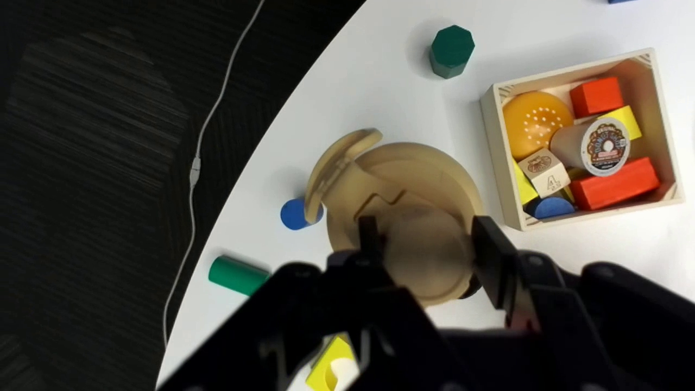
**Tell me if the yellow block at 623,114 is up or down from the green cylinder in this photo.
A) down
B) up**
B) up

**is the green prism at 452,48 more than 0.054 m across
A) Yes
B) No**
B) No

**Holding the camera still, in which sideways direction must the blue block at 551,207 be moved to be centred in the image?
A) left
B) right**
A) left

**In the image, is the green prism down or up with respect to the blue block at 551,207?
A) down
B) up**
B) up

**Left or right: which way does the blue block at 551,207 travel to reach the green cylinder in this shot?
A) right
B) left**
B) left

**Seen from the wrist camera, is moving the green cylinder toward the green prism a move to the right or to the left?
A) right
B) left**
A) right

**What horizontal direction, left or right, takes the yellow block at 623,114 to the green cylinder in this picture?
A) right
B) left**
B) left

